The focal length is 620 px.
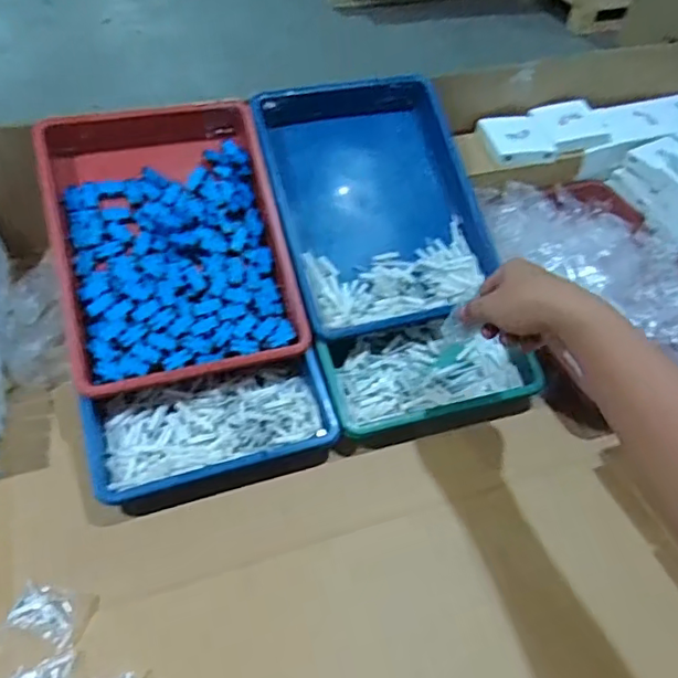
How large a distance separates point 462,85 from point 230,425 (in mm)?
545

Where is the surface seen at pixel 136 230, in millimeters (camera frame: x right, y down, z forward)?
(-222, -119, 685)

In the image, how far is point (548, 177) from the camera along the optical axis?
0.858 meters

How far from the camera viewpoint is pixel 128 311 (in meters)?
0.645

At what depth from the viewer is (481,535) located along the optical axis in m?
0.599

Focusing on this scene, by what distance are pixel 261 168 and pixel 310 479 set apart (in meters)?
0.346

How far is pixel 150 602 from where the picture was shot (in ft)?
1.781

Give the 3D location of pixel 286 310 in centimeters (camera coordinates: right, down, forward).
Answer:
(-5.6, -3.0, 67.1)

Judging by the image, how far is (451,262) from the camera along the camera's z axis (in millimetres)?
741

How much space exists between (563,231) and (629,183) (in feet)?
0.506

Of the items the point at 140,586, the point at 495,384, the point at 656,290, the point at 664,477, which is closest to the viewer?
the point at 664,477

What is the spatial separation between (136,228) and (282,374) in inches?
8.97

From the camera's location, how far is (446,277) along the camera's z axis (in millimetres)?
734

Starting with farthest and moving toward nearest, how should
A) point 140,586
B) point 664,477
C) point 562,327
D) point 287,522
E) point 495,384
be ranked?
point 495,384
point 287,522
point 140,586
point 562,327
point 664,477

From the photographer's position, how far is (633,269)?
77.9 cm

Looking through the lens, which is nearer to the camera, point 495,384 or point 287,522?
point 287,522

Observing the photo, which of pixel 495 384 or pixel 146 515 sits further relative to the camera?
pixel 495 384

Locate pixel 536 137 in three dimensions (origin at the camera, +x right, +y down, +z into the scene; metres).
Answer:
(0.264, -0.270, 0.837)

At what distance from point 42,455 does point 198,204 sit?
1.008ft

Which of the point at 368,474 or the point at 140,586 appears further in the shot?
the point at 368,474

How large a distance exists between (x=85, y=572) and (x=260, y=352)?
0.261 metres

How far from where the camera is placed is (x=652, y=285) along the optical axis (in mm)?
767

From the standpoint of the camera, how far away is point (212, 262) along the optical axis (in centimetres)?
67.6
